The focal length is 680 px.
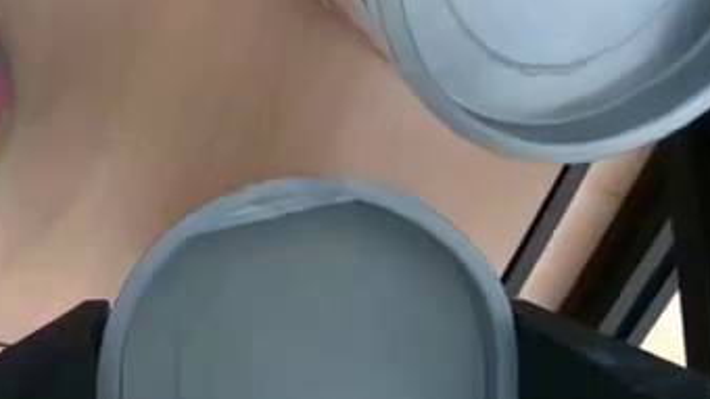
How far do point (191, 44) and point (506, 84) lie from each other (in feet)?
0.229

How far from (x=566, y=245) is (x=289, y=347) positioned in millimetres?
164

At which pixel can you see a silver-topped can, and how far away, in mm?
[303, 383], 103 mm

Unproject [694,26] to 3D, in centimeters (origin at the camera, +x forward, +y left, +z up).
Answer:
(10.4, -4.7, 2.4)

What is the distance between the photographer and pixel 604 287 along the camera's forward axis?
0.244m

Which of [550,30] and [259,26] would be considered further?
[259,26]

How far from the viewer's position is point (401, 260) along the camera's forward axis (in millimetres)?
105

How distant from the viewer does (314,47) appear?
0.147 meters

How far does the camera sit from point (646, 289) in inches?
9.36

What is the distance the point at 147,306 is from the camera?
97 mm

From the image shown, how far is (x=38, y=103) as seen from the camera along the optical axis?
13.5cm

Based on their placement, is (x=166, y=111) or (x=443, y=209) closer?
(x=166, y=111)

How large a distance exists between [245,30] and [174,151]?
31 millimetres

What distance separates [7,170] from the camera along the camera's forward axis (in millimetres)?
140

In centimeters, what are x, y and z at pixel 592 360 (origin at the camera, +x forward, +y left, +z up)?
(8.7, -2.8, -2.0)

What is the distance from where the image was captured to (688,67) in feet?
0.343

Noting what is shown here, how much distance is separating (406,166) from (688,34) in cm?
7.2

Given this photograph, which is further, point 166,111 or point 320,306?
point 166,111
